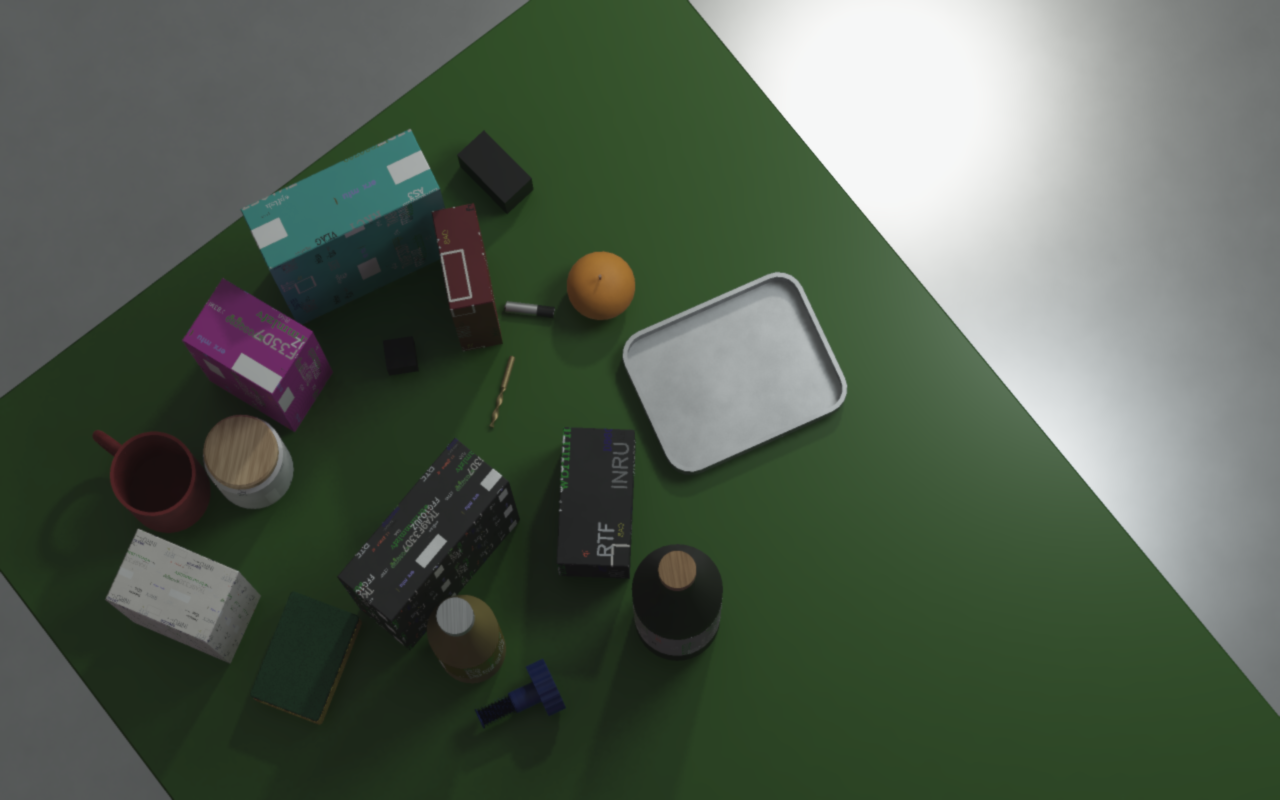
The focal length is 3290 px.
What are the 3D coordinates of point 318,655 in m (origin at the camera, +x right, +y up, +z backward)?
(-0.282, -0.224, -2.885)

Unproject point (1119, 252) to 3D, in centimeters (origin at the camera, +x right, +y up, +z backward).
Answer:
(56.5, 17.4, -388.1)

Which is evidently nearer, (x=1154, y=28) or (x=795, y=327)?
(x=795, y=327)

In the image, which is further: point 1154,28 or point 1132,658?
point 1154,28

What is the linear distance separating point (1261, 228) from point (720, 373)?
3.770 ft

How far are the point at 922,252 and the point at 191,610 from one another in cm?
136.3

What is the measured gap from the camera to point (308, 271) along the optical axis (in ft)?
9.259

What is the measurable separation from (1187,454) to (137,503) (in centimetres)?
140.5

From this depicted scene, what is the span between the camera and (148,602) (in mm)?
2777

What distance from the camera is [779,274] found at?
2.962 meters

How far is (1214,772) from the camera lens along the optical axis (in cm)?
289.0

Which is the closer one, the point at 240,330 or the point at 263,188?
the point at 240,330

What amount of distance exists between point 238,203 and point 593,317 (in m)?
1.066

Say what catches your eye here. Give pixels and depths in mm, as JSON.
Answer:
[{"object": "mug", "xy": [157, 480], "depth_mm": 2947}, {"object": "block", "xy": [495, 172], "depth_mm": 2961}]

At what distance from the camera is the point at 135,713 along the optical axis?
2.911 meters

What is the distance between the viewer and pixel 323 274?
9.361ft

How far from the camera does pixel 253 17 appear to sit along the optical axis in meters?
3.949

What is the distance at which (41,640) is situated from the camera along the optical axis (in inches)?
149.82
